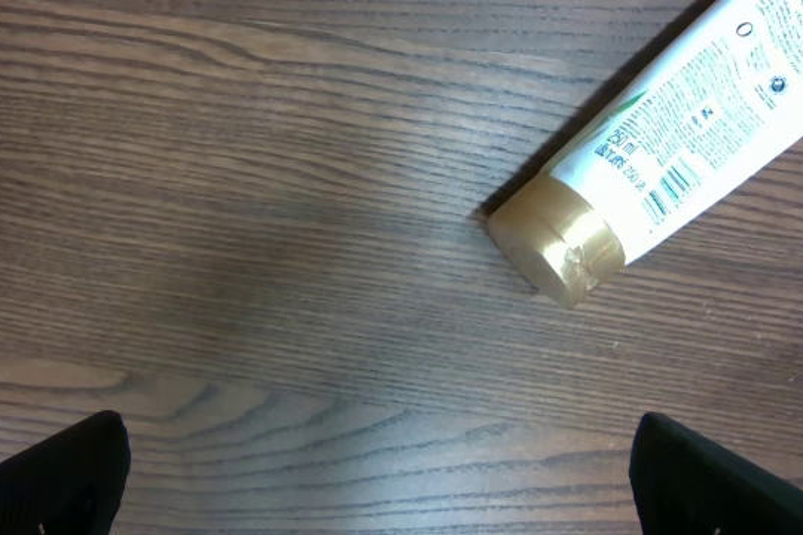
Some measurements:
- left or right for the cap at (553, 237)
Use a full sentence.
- In this image, the cap at (553, 237) sits on the gripper's right.
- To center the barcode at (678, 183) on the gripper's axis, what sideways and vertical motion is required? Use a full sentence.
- In the tool frame, pointing the fingers straight at the barcode at (678, 183) calls for a shift of 11.0 cm to the right and 2.4 cm up.
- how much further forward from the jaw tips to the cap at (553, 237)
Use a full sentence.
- The cap at (553, 237) lies ahead of the gripper tips, along the gripper axis, by 8.8 cm.
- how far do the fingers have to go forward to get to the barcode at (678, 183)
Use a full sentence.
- Projected onto the approach axis, the distance from the fingertips to the barcode at (678, 183) comes to 9.6 cm.
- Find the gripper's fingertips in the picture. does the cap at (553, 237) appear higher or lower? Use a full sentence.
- In the picture, the cap at (553, 237) appears higher than the gripper's fingertips.
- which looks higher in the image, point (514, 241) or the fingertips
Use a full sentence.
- In the image, point (514, 241) appears higher than the fingertips.
